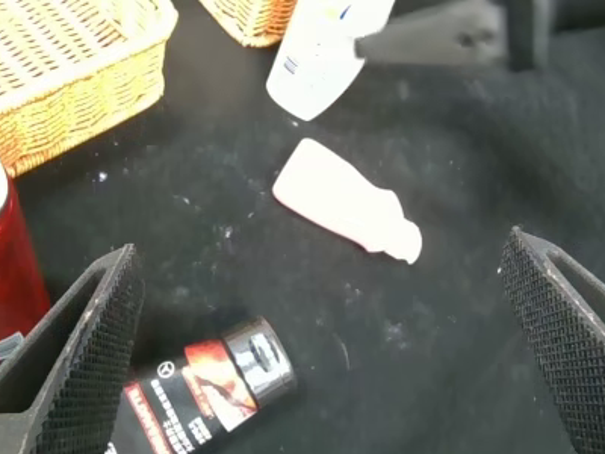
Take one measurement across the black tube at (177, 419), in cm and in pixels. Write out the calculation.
True size ≈ 5.0 cm
Opposite edges: (142, 373), (199, 447)
Size in pixels = √((199 − 142)² + (447 − 373)²) = 93 px
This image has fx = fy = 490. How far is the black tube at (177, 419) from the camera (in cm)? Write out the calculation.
Depth = focal length × true size ÷ size in pixels = 490 × 5.0 ÷ 93 = 26.3 cm
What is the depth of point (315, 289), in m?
0.344
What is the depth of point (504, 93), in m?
0.489
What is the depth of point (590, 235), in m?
0.449
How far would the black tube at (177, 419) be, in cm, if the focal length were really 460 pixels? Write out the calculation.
Depth = focal length × true size ÷ size in pixels = 460 × 5.0 ÷ 93 = 24.7 cm
